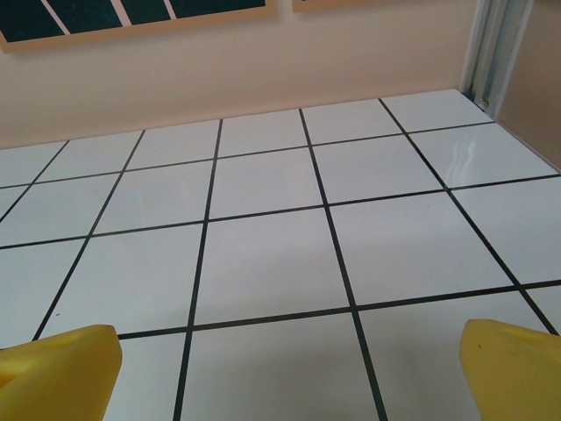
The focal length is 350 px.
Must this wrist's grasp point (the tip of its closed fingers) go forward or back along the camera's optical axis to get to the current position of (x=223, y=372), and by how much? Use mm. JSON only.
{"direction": "forward", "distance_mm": 95}

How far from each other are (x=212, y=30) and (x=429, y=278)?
365 millimetres

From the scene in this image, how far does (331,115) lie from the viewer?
1.358 ft

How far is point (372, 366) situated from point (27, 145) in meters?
0.531

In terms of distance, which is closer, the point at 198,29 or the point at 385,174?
the point at 385,174

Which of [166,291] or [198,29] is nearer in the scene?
[166,291]

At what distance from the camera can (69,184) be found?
1.180 ft

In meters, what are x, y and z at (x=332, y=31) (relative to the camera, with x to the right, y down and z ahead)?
(0.063, -0.219, 0.412)

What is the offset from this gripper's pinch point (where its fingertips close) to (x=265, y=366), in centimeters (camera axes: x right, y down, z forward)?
(-1.0, 4.8, 9.5)

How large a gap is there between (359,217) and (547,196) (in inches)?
5.77

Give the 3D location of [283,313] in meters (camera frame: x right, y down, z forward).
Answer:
(0.002, 0.061, 0.212)

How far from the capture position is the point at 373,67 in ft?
1.432

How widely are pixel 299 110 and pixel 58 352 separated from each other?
402mm

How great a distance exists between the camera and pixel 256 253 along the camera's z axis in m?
0.254

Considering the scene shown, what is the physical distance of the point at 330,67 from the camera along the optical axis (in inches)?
17.15

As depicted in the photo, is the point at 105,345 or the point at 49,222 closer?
the point at 105,345

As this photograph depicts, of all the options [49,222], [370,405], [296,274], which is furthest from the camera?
[49,222]

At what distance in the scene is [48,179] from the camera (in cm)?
37.3

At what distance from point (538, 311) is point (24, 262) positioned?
0.361 m

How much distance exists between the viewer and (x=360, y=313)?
207 millimetres

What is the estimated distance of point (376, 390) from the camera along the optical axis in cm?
17.2

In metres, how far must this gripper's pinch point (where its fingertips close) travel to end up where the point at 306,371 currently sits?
0.104

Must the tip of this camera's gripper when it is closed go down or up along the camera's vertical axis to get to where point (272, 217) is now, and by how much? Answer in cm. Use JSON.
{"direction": "up", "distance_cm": 3.1}

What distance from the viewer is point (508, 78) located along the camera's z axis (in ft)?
1.285

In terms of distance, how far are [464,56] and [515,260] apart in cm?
31.7

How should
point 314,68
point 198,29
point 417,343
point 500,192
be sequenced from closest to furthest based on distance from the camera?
point 417,343, point 500,192, point 198,29, point 314,68

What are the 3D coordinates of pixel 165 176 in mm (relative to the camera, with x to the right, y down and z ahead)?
(-116, -38, 350)
